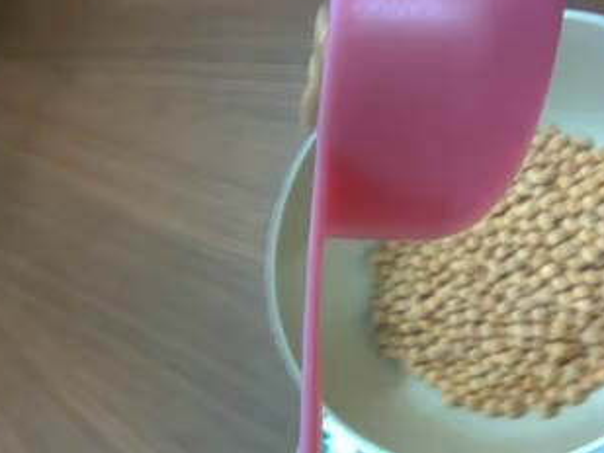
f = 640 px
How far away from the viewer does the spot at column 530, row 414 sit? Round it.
24 cm

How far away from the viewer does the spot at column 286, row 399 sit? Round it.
36 cm

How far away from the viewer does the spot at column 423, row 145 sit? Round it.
10 cm

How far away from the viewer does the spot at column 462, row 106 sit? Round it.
10 cm

